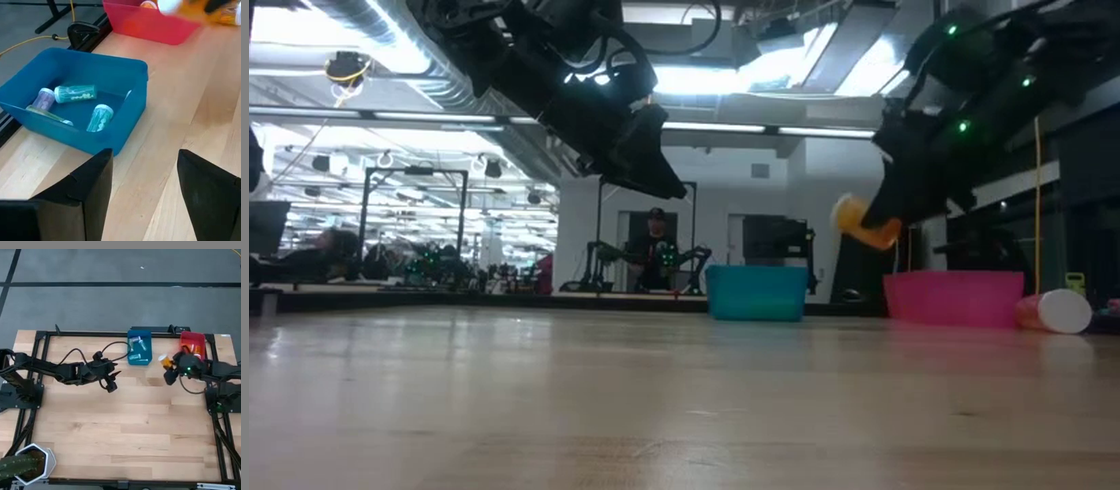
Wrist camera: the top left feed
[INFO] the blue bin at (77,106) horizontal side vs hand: left
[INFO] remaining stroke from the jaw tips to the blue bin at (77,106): 0.238 meters
